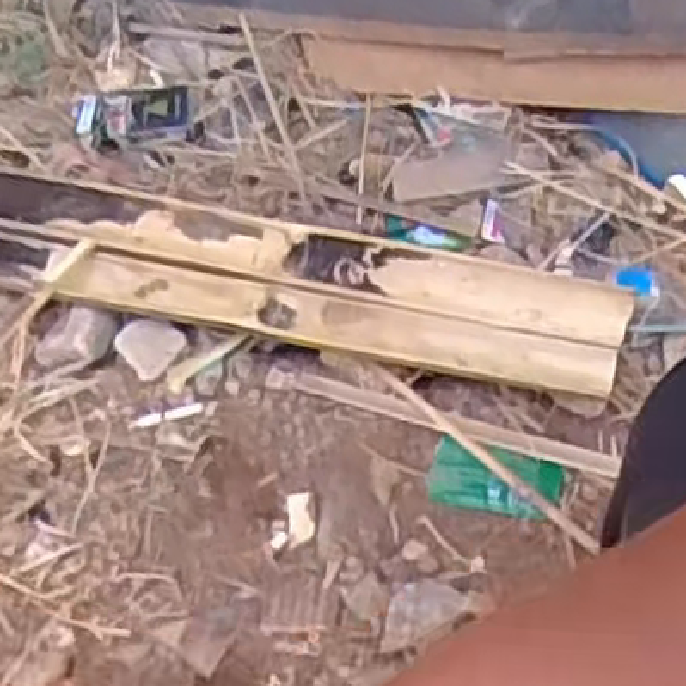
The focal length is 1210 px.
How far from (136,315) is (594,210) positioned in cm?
40.2

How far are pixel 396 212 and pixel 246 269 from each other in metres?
0.143

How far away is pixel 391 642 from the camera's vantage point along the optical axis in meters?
0.831

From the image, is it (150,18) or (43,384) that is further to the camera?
(150,18)

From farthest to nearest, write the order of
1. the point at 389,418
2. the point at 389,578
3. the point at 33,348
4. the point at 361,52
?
the point at 361,52 → the point at 33,348 → the point at 389,418 → the point at 389,578

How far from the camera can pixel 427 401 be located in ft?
3.181

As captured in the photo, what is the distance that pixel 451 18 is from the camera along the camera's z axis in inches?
41.62

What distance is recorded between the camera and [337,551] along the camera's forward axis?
2.929ft

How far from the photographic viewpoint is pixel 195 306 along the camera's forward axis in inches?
40.44

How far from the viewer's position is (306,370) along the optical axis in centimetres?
99.8

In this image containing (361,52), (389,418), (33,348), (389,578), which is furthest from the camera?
(361,52)

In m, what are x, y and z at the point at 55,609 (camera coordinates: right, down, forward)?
(-0.199, 0.185, 0.903)

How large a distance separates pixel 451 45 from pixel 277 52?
206 millimetres

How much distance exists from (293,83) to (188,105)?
104 mm

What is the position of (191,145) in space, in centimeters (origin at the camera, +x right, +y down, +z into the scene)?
(-14.4, -19.1, 117.3)

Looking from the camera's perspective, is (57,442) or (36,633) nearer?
(36,633)

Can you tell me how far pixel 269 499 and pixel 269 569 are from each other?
0.209ft

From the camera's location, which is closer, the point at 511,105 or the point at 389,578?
the point at 389,578

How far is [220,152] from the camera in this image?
3.806ft

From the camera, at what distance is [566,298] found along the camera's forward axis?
3.139 feet

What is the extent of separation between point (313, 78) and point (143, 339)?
1.097 ft

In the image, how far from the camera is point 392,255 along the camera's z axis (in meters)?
1.000

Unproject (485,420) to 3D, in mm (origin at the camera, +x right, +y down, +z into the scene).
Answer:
(114, 61, 961)
